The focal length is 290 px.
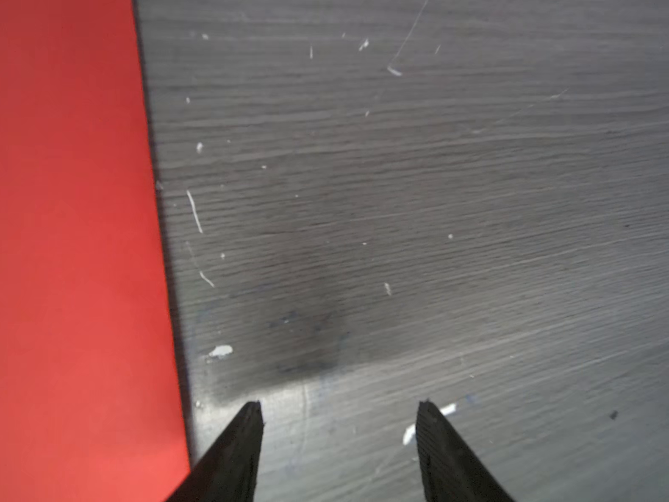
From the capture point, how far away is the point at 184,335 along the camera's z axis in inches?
4.71

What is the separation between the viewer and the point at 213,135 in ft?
0.388

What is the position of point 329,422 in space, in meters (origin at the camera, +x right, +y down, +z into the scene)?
(-0.002, 0.076, 0.135)

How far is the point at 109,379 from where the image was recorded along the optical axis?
0.114 metres

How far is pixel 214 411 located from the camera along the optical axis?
4.87 inches

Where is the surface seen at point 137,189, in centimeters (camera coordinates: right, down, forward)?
(-7.6, -2.2, 11.3)

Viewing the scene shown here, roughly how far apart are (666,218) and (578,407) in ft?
0.422

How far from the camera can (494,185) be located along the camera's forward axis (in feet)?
0.485

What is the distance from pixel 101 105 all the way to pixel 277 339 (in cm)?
10.8

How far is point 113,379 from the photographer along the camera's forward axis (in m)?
0.115

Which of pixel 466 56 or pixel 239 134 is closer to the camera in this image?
pixel 239 134

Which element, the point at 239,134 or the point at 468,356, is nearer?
the point at 239,134

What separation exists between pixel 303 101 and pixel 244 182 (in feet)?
0.138

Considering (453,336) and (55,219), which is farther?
(453,336)

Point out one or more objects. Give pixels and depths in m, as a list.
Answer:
- paper [55, 238]: 0.109 m

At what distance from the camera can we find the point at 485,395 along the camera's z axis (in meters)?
0.153

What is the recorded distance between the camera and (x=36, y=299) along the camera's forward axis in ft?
0.355

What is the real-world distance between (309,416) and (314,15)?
6.56 inches
